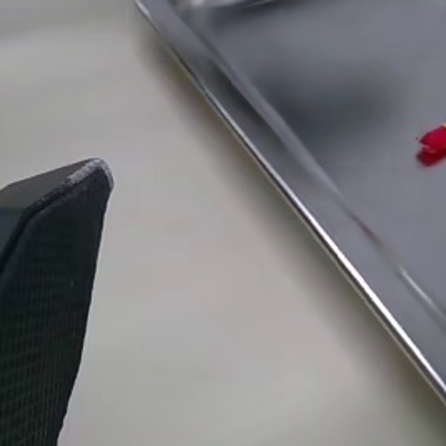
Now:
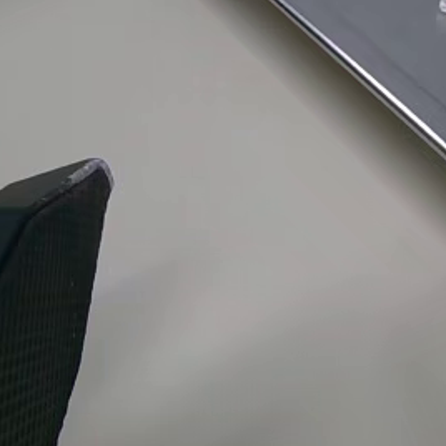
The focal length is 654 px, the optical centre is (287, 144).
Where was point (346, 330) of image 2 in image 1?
out of view
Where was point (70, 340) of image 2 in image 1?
on the gripper
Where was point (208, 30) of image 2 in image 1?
[241, 241]
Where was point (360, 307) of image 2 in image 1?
out of view
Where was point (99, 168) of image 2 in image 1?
on the gripper
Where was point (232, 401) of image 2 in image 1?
out of view
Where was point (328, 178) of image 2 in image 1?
out of view
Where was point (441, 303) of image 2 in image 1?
out of view
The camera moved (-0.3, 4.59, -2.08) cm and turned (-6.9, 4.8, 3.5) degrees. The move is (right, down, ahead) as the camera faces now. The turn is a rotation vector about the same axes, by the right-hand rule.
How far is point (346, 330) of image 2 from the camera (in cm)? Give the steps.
Same point in image 1: out of view, so can't triangulate
Depth by eye ≈ 15.3 cm
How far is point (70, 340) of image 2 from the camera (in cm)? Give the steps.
Same point in image 1: it moves with the camera, so can't triangulate
Depth by eye ≈ 8.2 cm
